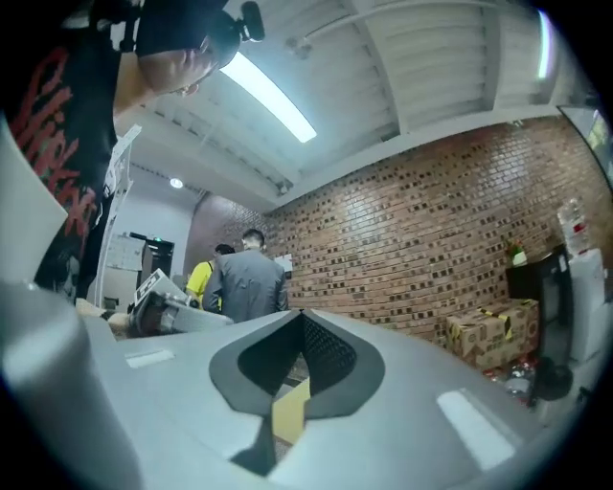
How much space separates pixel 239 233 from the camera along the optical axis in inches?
98.14
